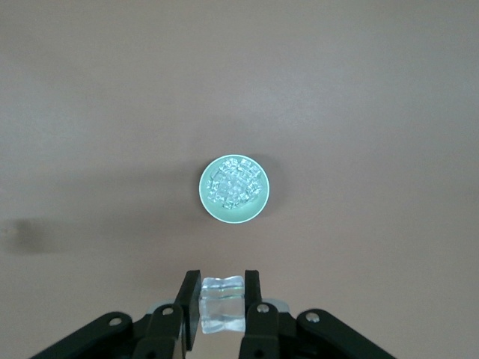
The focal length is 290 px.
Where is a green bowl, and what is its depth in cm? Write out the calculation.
Location: (242, 215)
Edge pixels: (199, 188), (269, 188)
Size in the image = 269 - 199 = 70 px
Actual size: about 13.5 cm
Distance = focal length * actual size / size in the image = 290 * 13.5 / 70 = 55.9 cm
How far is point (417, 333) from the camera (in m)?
0.662
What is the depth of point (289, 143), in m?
0.590
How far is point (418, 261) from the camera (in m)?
0.631
